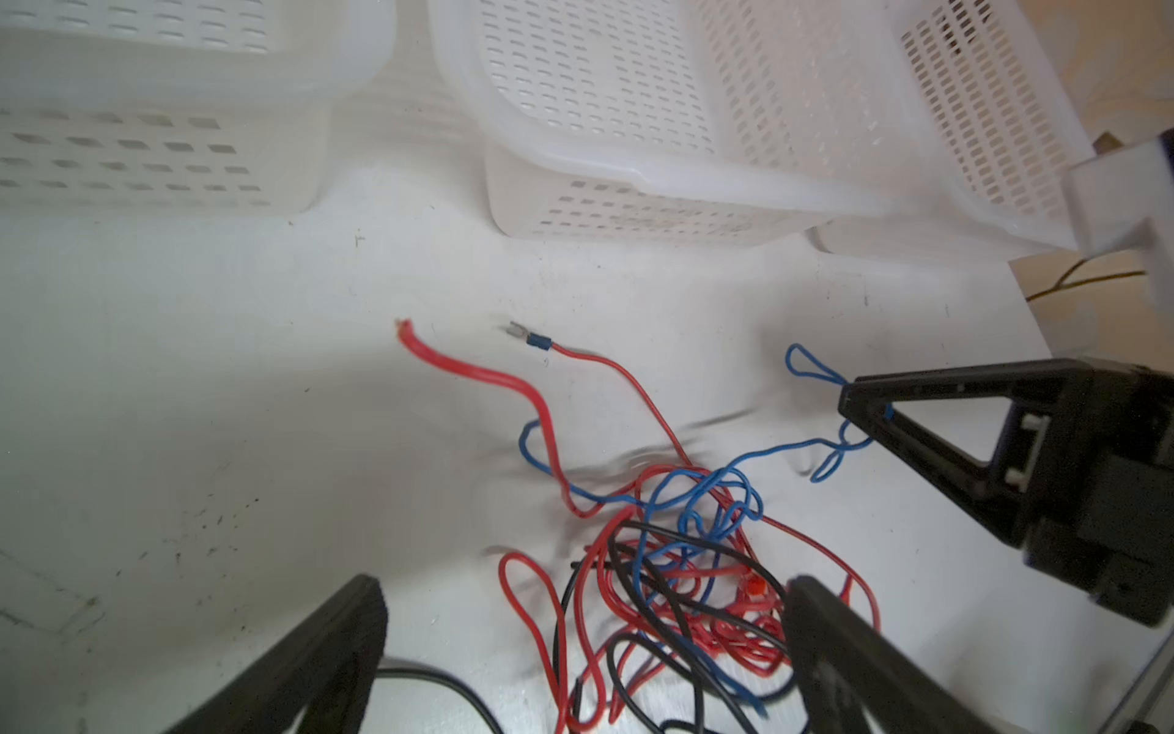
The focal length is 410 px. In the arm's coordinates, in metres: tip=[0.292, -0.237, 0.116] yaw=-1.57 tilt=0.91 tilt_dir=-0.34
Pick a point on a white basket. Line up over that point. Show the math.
White basket: pixel (165, 103)
Going straight down, the gripper lands at: (489, 573)
Offset right in the image ≈ -0.103 m
Offset up in the image ≈ 0.100 m
Image right, in the arm's axes = (cos(yaw), sin(yaw)) = (cos(-1.57), sin(-1.57)) = (0.001, -1.000)
Image up, in the arm's axes = (-sin(yaw), cos(yaw)) = (1.000, 0.001)
Move = offset right × image right + offset up × image up = -0.103 × (0.001, -1.000) + 0.100 × (1.000, 0.001) = (0.100, 0.103) m
New position = tip + move = (0.292, -0.237) + (0.100, 0.103) = (0.392, -0.134) m
Distance to move = √(0.100² + 0.103²) = 0.144 m
Already lined up (within 0.02 m)? 0.144 ≥ 0.02, so no
